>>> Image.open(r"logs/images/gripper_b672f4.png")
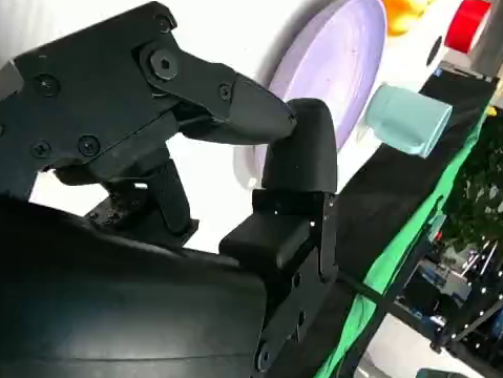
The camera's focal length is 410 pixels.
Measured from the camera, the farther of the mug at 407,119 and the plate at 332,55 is the mug.
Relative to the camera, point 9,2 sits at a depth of 15.0 centimetres.
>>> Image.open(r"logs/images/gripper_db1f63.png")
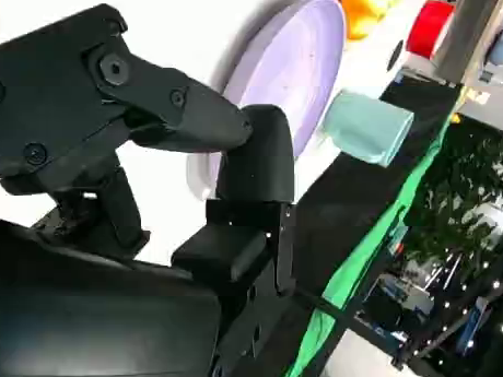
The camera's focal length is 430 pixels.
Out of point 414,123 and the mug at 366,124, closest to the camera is the mug at 366,124.
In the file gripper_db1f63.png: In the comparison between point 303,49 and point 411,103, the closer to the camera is point 303,49.
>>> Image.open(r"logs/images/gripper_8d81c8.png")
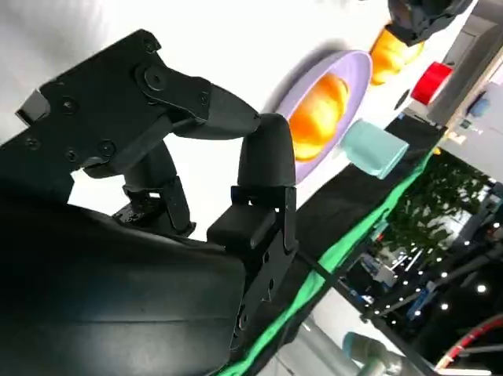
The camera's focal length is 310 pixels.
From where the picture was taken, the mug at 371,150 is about 52.9 centimetres away.
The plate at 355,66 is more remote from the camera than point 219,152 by 6.9 centimetres.
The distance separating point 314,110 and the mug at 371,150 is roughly 26.9 centimetres.
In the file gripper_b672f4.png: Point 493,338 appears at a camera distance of 476.7 centimetres.
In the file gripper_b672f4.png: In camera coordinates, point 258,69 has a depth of 29.5 centimetres.
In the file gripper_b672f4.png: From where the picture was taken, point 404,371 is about 156.7 centimetres away.
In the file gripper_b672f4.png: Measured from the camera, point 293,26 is 30.2 centimetres away.
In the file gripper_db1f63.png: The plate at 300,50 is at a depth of 38.8 centimetres.
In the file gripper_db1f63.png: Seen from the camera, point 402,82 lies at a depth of 116.1 centimetres.
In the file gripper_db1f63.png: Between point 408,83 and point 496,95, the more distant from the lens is point 496,95.
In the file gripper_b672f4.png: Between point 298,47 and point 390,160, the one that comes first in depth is point 298,47.
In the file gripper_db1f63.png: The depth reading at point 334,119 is 56.2 centimetres.
